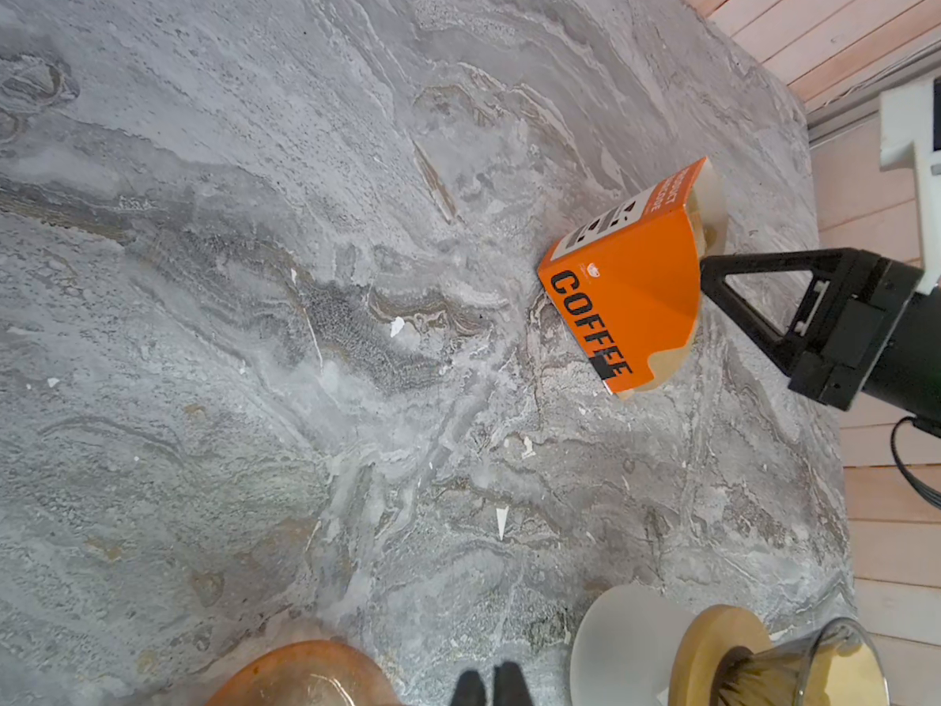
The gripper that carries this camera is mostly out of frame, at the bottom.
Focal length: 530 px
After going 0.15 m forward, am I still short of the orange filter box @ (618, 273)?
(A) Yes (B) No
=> (A)
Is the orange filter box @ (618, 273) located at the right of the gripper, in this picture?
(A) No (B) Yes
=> (B)
